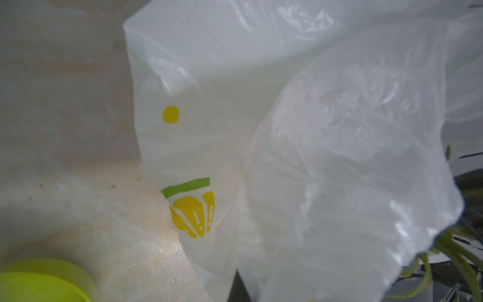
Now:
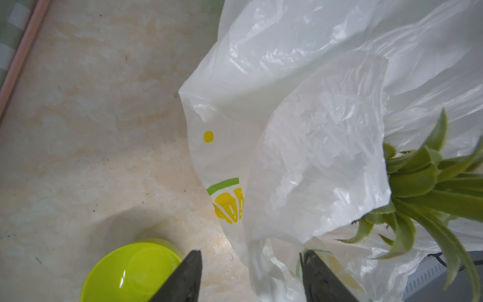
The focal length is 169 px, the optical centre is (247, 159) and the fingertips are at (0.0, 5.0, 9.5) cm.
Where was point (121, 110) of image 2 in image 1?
[5, 39]
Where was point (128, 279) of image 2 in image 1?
out of view
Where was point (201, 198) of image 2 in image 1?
[139, 199]
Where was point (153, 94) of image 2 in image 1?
[75, 30]
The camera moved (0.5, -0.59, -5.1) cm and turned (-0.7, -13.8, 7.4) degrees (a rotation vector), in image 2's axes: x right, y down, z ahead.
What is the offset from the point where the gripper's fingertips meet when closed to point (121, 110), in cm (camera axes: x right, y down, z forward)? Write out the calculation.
Match in image 1: (5, 39)
Lens distortion: small
Without the rotation = (5, 39) rotated by (0.7, 13.8, -7.4) degrees = (89, 88)
Parallax in x = 89 - 121 = -32 px
Pixels from centre = 89 - 247 = -158 px
Depth = (focal length * move right - pixels from centre * move ahead) / parallax = (169 * 0.5 - (-158) * (-5.1)) / (-32) = (84.5 - 805.8) / (-32) = -721.3 / (-32) = 22.5 cm
Right of the camera ≈ -16.7 cm
Down from the camera ≈ -6.2 cm
Offset = (right, down, depth) - fingertips = (-16.7, -6.2, 22.5) - (0.0, 5.0, 9.5) = (-16.7, -11.2, 13.0) cm
Between the fingers? no
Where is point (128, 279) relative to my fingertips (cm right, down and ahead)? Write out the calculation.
Match in image 1: out of view, so can't triangulate
Depth ≈ 22.6 cm
Right of the camera ≈ -15.9 cm
Down from the camera ≈ 15.0 cm
Offset = (right, down, depth) - fingertips = (-15.9, 15.0, 22.6) - (0.0, 5.0, 9.5) = (-15.9, 10.0, 13.1) cm
Between the fingers? no
